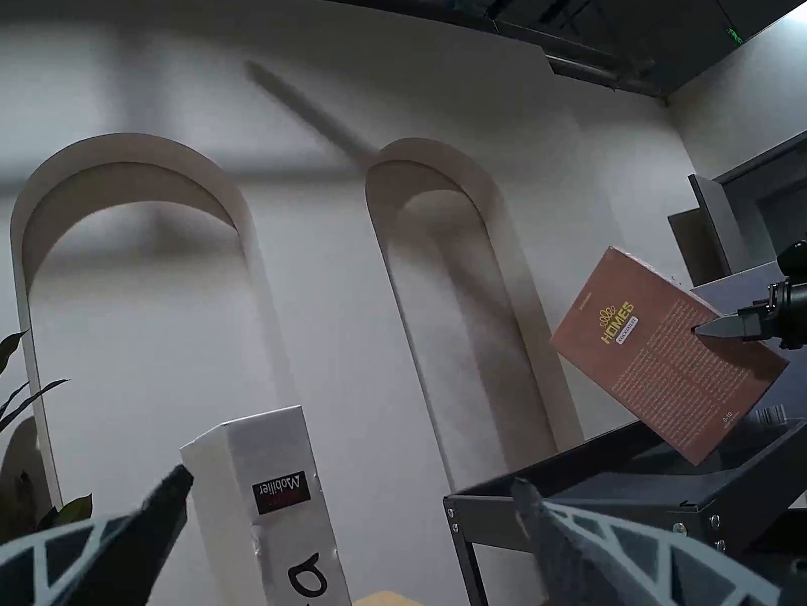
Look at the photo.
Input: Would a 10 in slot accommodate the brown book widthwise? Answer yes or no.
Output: yes
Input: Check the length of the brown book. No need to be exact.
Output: 11 in
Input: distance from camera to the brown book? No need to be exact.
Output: 26 in
